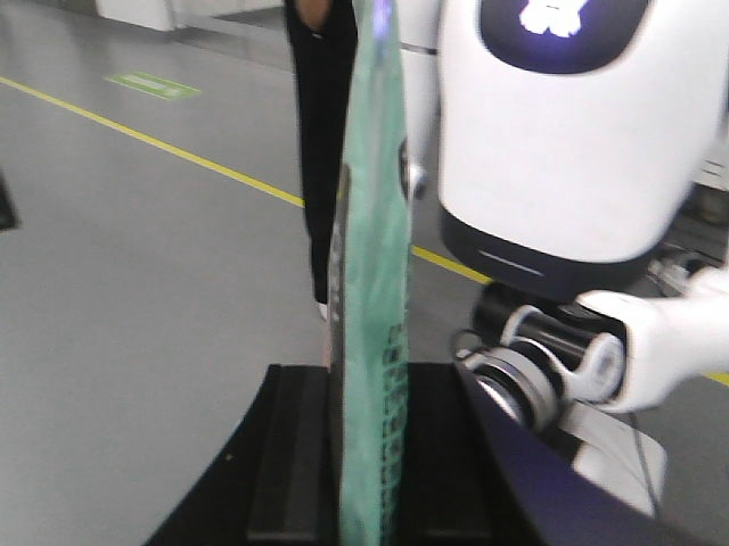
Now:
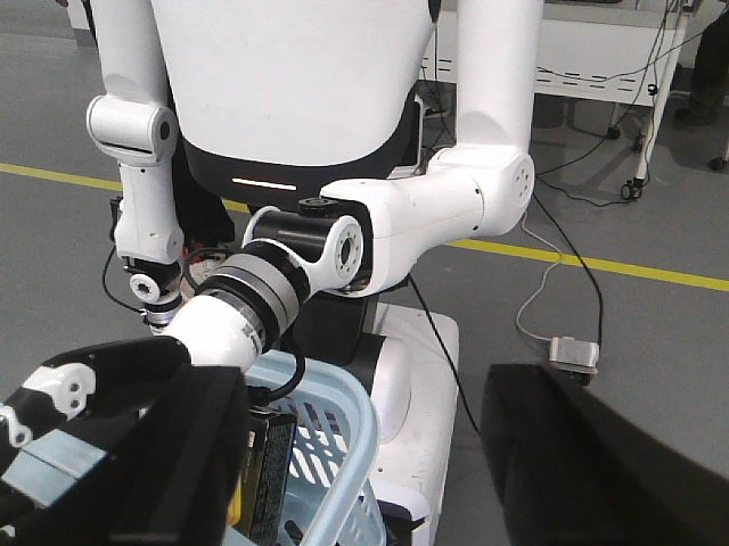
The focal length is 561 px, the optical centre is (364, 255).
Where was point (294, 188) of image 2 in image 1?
[539, 273]
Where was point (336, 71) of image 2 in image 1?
[614, 176]
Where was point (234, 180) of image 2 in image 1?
[480, 252]
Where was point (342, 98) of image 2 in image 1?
[613, 201]
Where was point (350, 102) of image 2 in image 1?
[620, 207]
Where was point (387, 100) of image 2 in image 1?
[659, 210]
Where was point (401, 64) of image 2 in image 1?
[683, 178]
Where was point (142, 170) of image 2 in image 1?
hidden
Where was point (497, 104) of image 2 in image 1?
out of view
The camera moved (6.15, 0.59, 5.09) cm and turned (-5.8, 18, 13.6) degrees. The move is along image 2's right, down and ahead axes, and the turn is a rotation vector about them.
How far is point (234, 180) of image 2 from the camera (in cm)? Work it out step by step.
Same point in image 1: (480, 252)
Lens distortion: small
Corrected for the turn = (480, 252) rotated by (5.8, -18, -13.6) degrees = (293, 189)
Parallax in x = 293 − 234 = 59 px
Pixels from centre = 293 − 364 = -71 px
Depth = (focal length × move right − pixels from centre × move ahead) / parallax = (561 × 6.15 − (-71) × 5.09) / 59 = (3450.15 − (-361.39)) / 59 = 3811.54 / 59 = 64.6 cm
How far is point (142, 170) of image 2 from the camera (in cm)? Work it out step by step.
Same point in image 1: hidden, so can't triangulate
Depth by eye ≈ 78.5 cm
